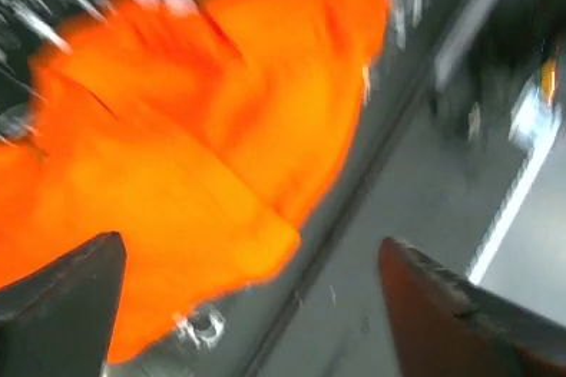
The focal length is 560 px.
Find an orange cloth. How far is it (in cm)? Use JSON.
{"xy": [194, 131], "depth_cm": 39.9}
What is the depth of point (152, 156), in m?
0.383
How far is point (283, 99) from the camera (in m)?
0.430
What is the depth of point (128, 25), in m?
0.423
